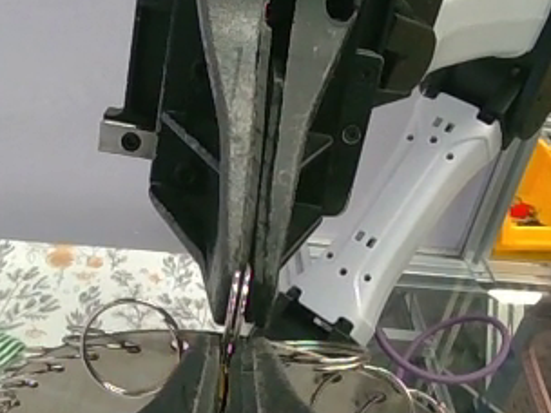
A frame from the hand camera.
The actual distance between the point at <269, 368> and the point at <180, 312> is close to 24.4 inches.
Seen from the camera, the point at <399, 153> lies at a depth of 21.3 inches.
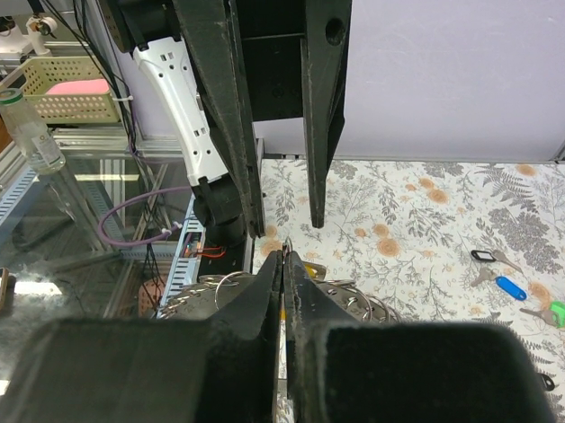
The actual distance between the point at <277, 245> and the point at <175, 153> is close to 14.0 inches.
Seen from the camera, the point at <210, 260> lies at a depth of 23.0 inches.
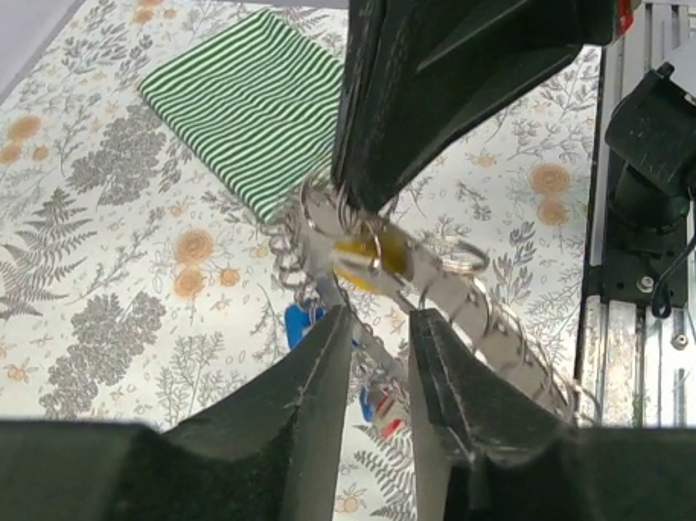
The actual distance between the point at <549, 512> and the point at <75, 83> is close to 32.9 inches.
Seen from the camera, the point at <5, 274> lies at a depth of 24.0 inches.
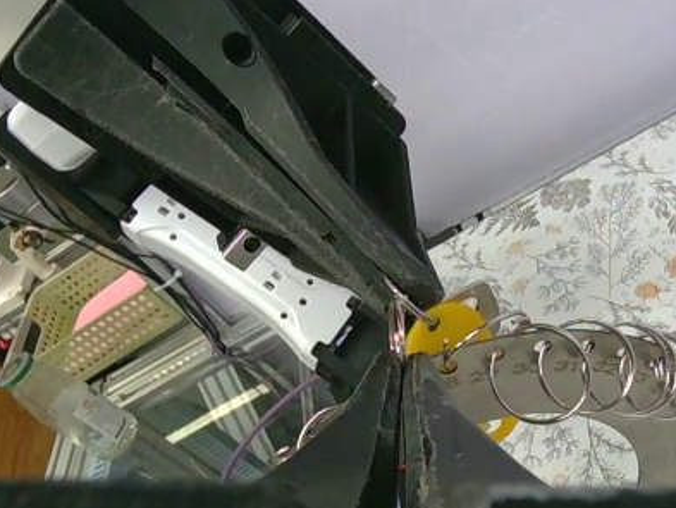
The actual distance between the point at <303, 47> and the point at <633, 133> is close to 25.9 inches.
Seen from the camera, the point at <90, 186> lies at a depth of 21.4 inches.
